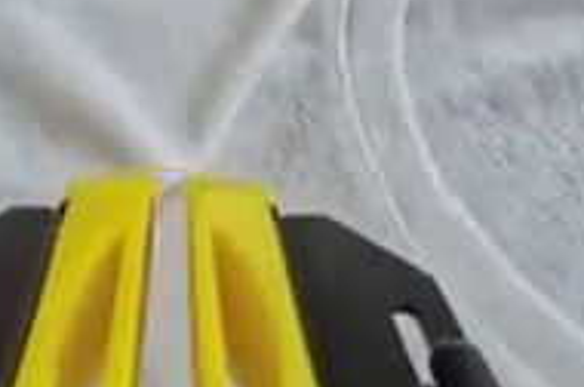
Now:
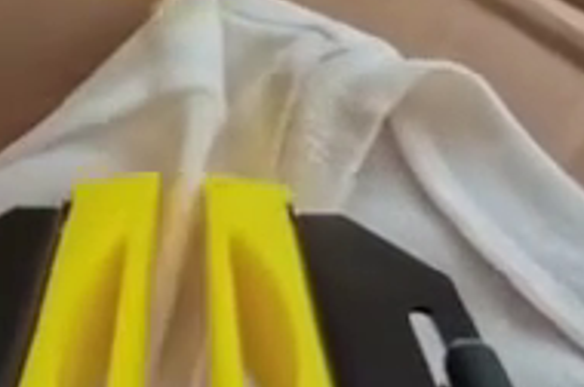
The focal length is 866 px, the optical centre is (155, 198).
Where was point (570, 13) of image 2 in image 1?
out of view
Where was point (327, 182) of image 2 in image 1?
out of view
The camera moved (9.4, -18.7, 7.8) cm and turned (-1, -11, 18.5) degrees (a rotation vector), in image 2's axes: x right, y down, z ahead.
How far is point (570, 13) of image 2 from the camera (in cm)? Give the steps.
Match in image 1: out of view, so can't triangulate
Depth by eye ≈ 22.7 cm
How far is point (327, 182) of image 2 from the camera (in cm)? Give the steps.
Match in image 1: out of view, so can't triangulate
Depth by eye ≈ 22.5 cm
